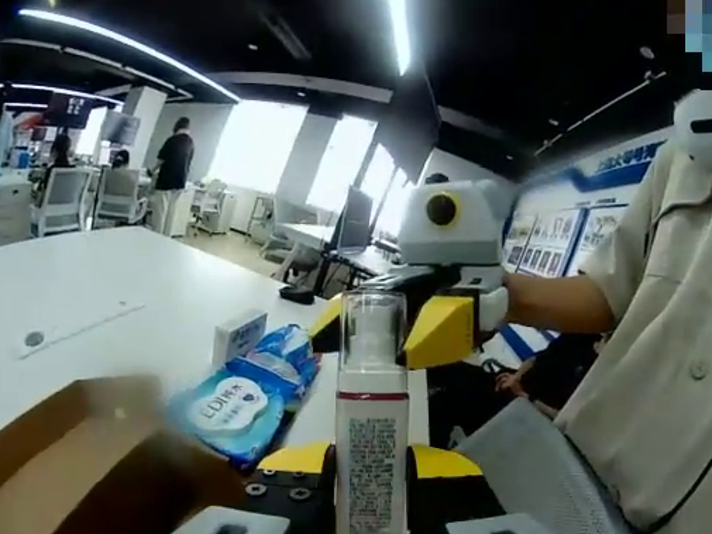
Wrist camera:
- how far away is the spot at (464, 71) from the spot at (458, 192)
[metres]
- Somewhere around 3.140 metres.
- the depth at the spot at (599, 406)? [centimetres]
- The spot at (599, 406) sits about 19.6 centimetres away.
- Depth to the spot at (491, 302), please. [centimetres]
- Depth: 14.6 centimetres.
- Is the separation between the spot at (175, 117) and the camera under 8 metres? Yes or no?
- Yes.
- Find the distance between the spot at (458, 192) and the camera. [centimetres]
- The depth is 19.8 centimetres.
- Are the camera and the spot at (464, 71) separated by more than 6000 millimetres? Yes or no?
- No.
